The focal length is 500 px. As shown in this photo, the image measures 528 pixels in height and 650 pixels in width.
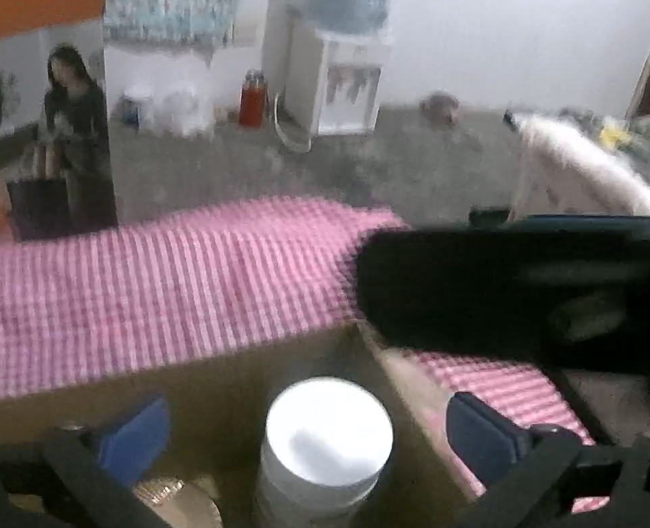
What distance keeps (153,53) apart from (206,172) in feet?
1.652

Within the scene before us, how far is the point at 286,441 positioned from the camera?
0.627 ft

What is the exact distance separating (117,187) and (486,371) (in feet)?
4.013

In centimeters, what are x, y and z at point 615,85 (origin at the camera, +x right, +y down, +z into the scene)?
(171.2, -106.0, 247.0)

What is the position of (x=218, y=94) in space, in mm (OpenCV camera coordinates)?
(-380, -614, 1715)

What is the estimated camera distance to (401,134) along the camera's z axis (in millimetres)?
1841

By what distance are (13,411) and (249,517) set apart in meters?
0.150

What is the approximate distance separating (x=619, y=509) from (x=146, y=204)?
134.6 cm

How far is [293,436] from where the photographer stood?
0.193 metres

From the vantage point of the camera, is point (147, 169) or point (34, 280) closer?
point (34, 280)

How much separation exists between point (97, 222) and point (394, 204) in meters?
0.834

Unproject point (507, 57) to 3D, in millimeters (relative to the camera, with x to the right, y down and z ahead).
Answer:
(847, -957, 2077)

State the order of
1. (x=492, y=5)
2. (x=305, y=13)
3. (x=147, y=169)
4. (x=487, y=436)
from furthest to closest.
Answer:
(x=492, y=5) > (x=305, y=13) > (x=147, y=169) > (x=487, y=436)

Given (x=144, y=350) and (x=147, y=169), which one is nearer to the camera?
(x=144, y=350)

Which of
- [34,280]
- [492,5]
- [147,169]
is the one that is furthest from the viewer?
[492,5]

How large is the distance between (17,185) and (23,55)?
29.7 centimetres

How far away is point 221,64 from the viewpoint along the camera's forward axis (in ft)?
5.418

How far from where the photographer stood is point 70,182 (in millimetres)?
1018

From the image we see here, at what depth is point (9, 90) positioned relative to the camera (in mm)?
812

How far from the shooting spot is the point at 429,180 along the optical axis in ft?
5.325

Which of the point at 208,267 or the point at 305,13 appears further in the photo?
the point at 305,13

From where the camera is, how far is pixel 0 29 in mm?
721

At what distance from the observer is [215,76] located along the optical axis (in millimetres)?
1670
